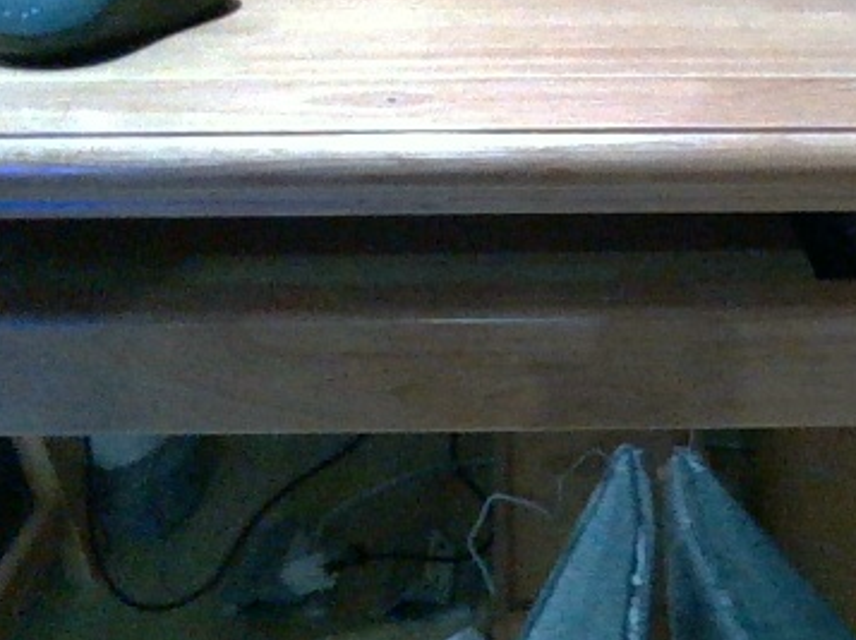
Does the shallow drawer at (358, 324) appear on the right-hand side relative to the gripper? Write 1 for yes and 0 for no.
0

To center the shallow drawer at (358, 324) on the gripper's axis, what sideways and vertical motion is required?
7.5 cm left; 9.7 cm down

